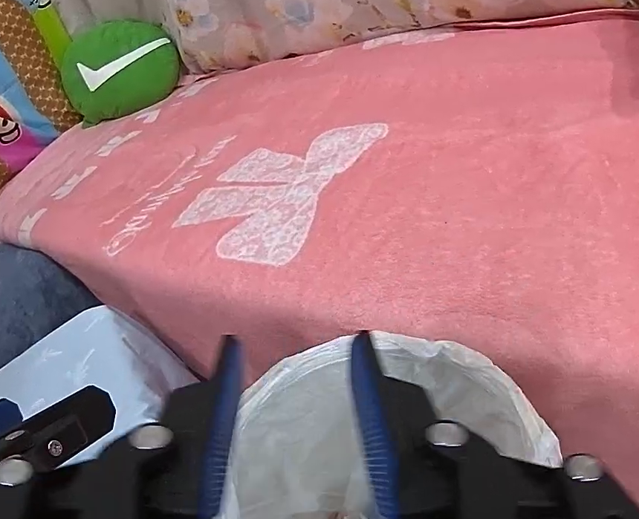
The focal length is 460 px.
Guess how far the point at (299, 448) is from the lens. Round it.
40cm
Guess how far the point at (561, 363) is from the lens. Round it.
28cm
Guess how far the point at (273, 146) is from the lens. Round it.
65cm
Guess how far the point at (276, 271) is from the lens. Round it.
44cm
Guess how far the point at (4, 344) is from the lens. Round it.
71cm
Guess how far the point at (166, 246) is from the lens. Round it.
53cm
